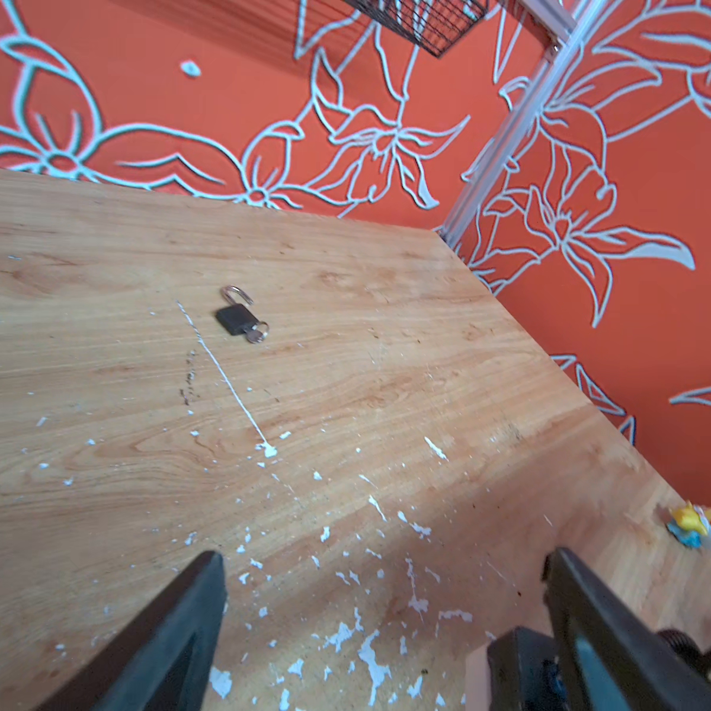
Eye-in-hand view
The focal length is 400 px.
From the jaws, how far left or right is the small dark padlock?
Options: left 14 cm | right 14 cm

left 14 cm

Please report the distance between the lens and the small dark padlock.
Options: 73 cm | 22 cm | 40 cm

40 cm

